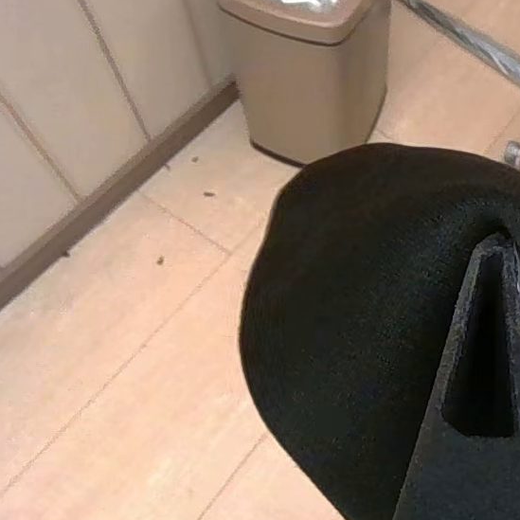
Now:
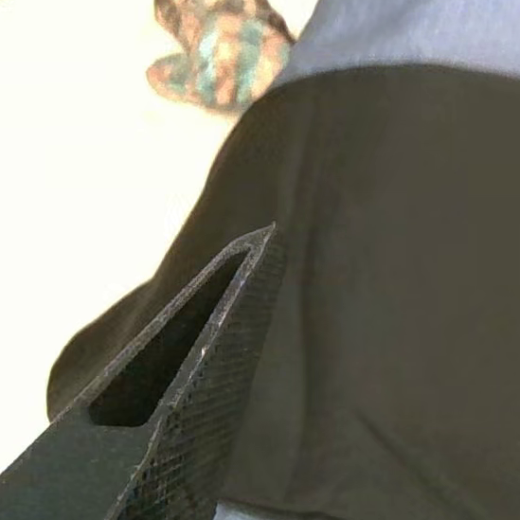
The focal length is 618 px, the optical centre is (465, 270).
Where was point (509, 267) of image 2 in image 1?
out of view
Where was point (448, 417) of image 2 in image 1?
out of view
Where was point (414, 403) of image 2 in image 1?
out of view
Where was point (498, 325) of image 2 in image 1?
out of view
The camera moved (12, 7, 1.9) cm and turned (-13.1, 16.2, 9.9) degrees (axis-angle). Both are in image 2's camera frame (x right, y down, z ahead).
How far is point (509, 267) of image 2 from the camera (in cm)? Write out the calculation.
Match in image 1: out of view, so can't triangulate
Estimated depth ≈ 23.9 cm
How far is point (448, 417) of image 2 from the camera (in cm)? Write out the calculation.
Match in image 1: out of view, so can't triangulate
Estimated depth ≈ 20.9 cm
